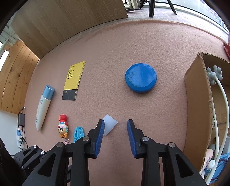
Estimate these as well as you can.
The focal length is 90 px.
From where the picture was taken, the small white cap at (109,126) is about 13.2 centimetres away.
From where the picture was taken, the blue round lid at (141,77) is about 12.3 centimetres away.
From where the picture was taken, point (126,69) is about 14.9 centimetres away.
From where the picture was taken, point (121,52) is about 16.2 centimetres away.
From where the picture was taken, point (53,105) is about 19.0 centimetres away.
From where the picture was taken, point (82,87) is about 17.0 centimetres away.
